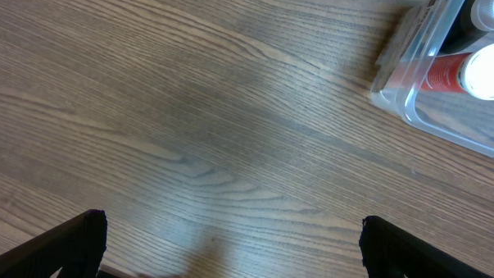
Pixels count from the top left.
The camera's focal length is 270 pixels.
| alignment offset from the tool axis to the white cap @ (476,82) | right by 6.0 inches and up by 1.1 inches |
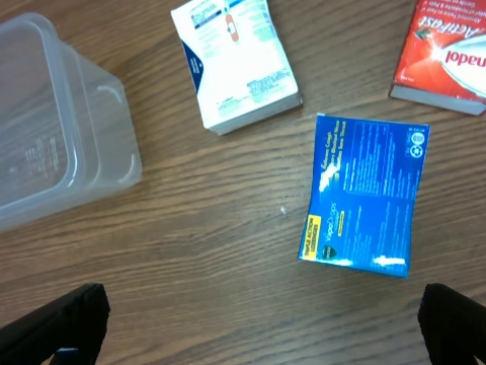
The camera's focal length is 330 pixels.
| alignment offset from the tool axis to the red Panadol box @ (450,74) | right by 5.3 inches and up by 1.7 inches |
